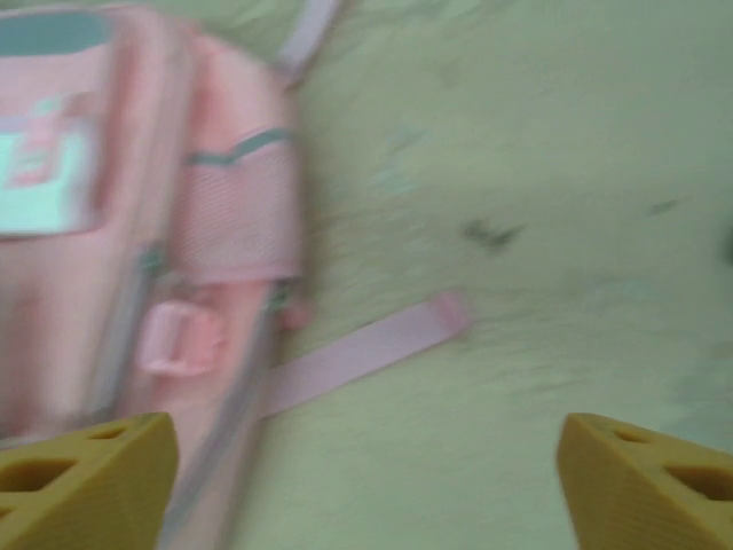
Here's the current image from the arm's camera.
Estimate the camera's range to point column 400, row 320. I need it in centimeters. 26.4 cm
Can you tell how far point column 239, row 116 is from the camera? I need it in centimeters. 27.5 cm
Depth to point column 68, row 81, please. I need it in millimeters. 242 mm
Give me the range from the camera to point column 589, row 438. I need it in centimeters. 8.2 cm
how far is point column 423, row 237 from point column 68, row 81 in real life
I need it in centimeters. 21.7 cm
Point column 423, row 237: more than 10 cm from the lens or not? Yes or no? yes
